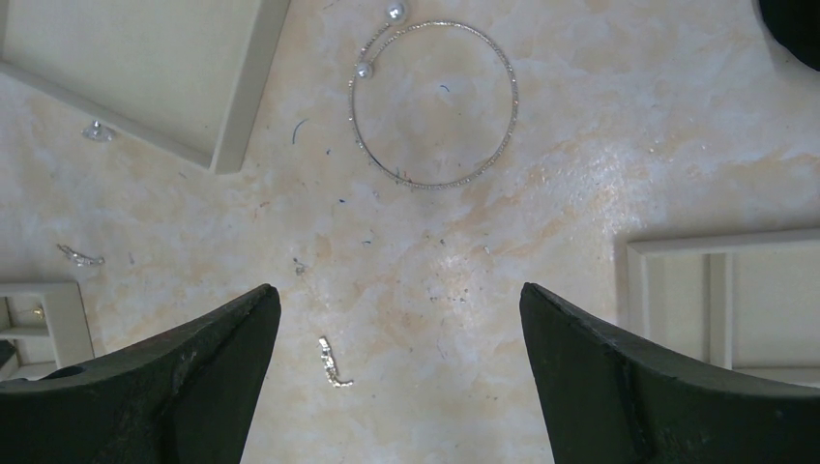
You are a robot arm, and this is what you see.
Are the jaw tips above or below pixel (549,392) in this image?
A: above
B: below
A
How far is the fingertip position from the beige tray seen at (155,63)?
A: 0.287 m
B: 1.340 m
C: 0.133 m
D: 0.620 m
A
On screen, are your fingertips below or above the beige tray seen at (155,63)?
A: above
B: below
B
